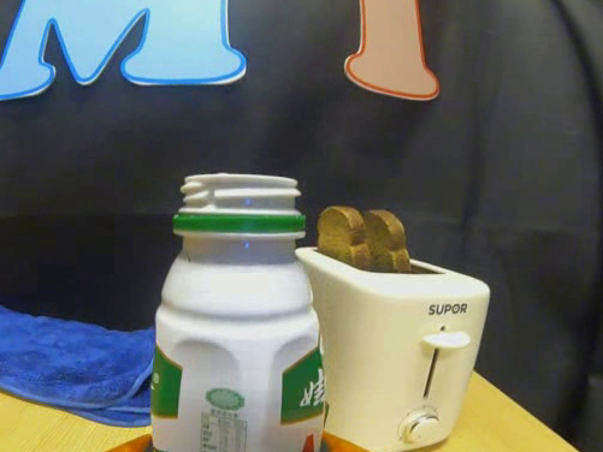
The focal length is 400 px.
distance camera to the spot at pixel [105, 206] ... 0.401 m.
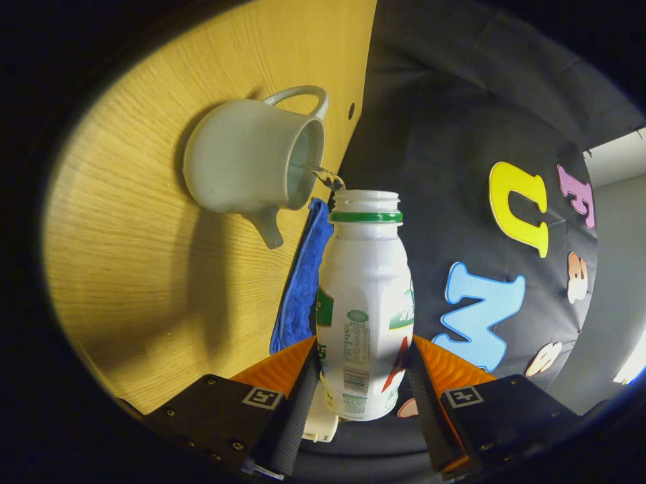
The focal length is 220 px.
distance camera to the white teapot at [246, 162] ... 0.082 m.
